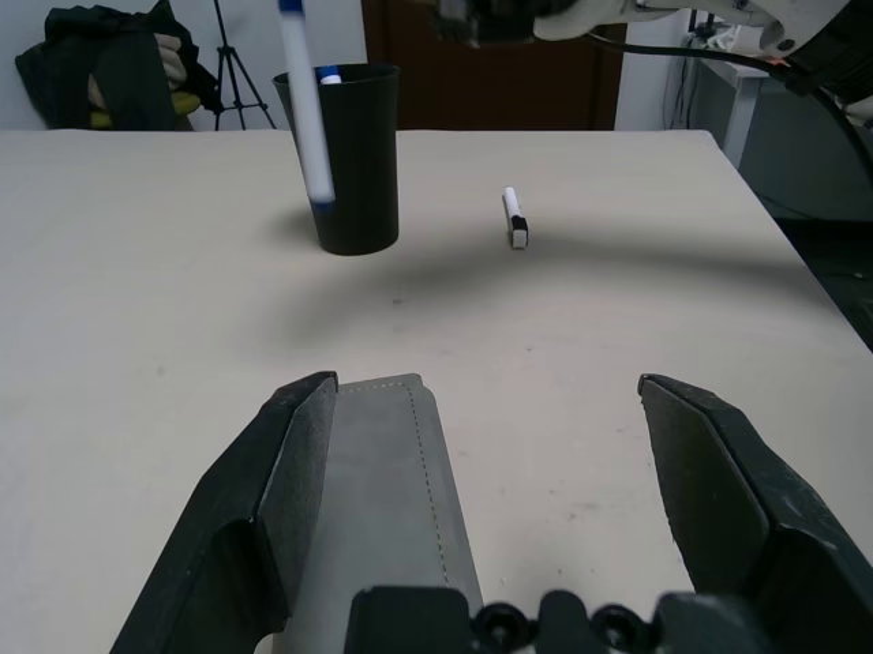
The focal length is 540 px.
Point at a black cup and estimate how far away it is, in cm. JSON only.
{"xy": [359, 108], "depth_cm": 32.0}
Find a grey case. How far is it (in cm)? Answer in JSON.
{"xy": [389, 530], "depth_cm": 16.2}
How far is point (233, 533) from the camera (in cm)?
7.3
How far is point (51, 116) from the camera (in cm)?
150.0
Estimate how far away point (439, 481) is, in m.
0.179
